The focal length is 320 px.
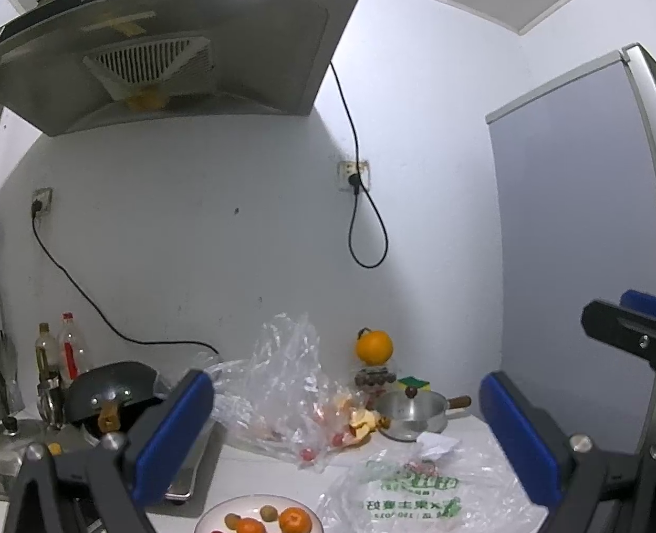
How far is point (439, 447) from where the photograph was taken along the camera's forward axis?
0.46 m

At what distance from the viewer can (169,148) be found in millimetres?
803

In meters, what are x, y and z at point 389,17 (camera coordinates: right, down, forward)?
(0.223, -0.981, 0.965)

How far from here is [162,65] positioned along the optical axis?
22.48 inches

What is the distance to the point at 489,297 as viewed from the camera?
39.56 inches

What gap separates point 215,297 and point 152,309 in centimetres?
18.7

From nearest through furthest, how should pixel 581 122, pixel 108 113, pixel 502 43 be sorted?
pixel 581 122, pixel 108 113, pixel 502 43

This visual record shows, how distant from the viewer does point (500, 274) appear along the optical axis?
1020 mm

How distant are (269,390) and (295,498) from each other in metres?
0.20

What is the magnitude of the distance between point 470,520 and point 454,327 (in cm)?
70.5

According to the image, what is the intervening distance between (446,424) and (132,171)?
106.2 cm

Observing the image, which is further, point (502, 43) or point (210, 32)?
point (502, 43)

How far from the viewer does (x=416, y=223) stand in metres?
0.95

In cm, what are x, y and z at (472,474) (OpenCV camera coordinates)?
(25.0, 36.1, 43.1)

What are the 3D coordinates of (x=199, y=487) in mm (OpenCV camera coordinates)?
(-234, 384, 437)

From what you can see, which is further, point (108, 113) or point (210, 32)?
point (108, 113)

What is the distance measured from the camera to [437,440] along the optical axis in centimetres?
47.0

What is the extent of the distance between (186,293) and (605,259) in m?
1.00

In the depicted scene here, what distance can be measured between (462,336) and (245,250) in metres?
0.73

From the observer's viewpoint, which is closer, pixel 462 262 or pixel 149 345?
pixel 149 345

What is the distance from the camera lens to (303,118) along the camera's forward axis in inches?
34.93

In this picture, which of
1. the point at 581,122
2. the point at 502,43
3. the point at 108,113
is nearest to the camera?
the point at 581,122

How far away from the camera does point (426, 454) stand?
457 millimetres
